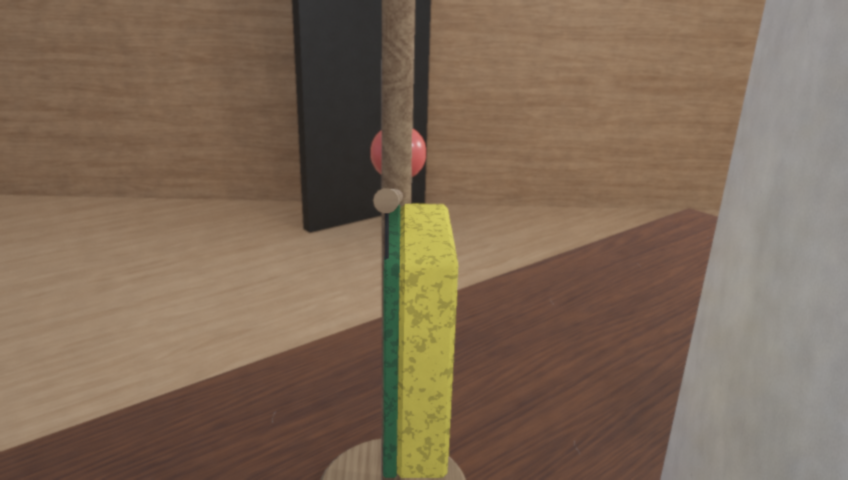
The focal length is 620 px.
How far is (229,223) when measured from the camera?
2791 mm

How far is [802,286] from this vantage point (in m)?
0.204

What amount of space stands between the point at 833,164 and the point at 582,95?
2870 millimetres

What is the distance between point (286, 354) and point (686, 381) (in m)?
0.434

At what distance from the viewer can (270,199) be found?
10.141ft

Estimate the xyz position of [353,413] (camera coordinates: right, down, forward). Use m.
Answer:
(-0.067, 0.164, 0.589)

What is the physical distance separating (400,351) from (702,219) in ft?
3.315

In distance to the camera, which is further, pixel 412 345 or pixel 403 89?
pixel 403 89

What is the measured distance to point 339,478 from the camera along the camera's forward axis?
0.492 meters

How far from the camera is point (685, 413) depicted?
0.365 m

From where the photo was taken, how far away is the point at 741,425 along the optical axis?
0.822 ft

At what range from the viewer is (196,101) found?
2903 millimetres

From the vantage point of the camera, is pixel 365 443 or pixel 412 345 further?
pixel 365 443

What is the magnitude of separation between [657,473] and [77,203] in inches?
121.92

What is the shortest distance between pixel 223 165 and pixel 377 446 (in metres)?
2.716

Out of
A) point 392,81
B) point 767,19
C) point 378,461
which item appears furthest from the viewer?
point 378,461

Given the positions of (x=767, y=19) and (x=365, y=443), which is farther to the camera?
(x=365, y=443)

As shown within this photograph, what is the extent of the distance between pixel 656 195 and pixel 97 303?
8.244 feet

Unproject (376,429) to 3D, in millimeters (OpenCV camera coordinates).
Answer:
(-43, 173, 569)

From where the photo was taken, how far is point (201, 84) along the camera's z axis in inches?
113.16

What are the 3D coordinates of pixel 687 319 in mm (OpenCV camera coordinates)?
(328, 99, 775)

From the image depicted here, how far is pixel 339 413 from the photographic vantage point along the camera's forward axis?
588 millimetres

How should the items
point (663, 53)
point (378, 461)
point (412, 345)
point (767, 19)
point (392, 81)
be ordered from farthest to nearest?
point (663, 53) > point (378, 461) > point (392, 81) > point (767, 19) > point (412, 345)
